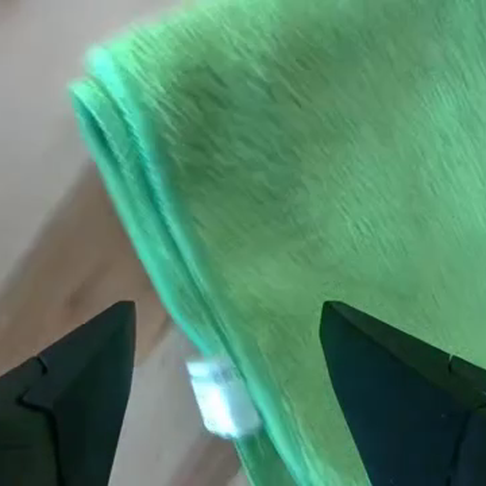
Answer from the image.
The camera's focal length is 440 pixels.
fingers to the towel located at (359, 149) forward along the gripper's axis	3.5 cm
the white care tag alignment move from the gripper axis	0.1 cm left, 3.3 cm down
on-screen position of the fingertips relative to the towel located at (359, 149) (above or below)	Below
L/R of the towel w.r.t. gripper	Right
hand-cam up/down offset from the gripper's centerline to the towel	3.9 cm up
